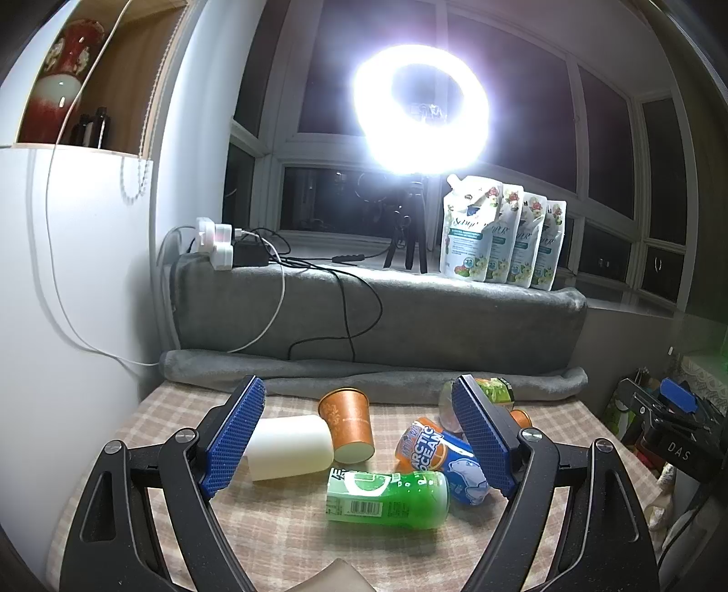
[request] Along the viewing direction, how far away is pixel (309,397)? Tell me briefly.
[reply] Pixel (309,397) sits 422 mm from the camera.
[request] Pixel (529,163) vs pixel (535,246), which is nearer the lens? Tell me briefly.
[reply] Of the two, pixel (529,163) and pixel (535,246), the one nearest the camera is pixel (535,246).
[request] What's the depth of pixel (171,123) in this frame? Tell me briefly.
[reply] From where the picture was taken, pixel (171,123) is about 355 mm away.
[request] Is pixel (430,115) nearer than 1000 mm to the camera or not?
[reply] yes
